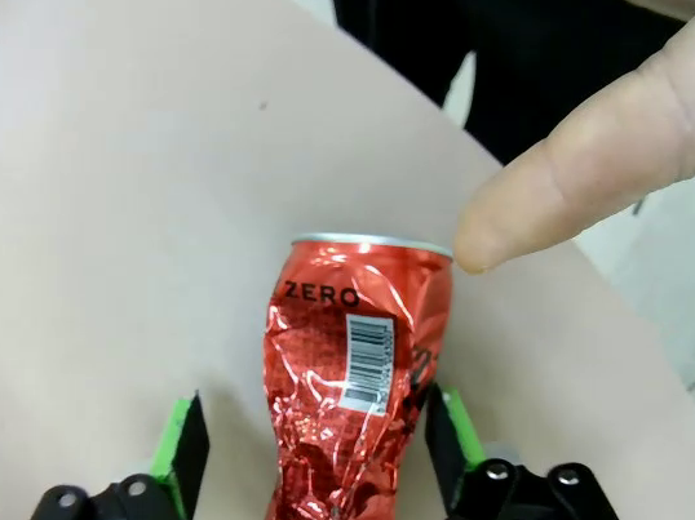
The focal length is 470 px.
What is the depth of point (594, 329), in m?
0.155
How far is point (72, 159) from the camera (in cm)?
18.1
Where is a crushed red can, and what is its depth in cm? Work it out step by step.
Position in the image: (359, 307)
Edges: (265, 390), (418, 413)
Span in the image = sqrt((418 - 265)**2 + (413 - 390)**2) = 155 px
Actual span ~ 4.3 cm
Depth = focal length * actual span / span in the image = 470 * 4.3 / 155 = 13.0 cm
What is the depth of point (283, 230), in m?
0.170
